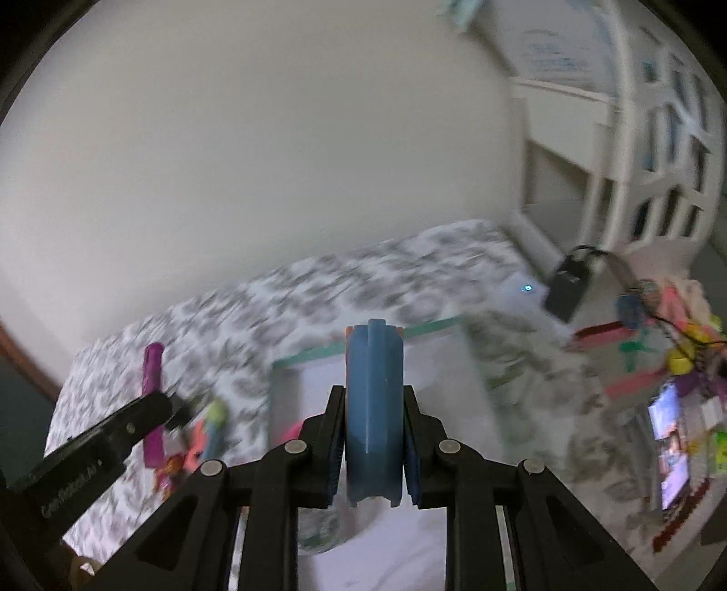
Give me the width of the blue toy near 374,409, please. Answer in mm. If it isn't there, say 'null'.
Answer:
That'd be about 19 millimetres.
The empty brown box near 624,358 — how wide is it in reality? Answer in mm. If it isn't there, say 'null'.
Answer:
null
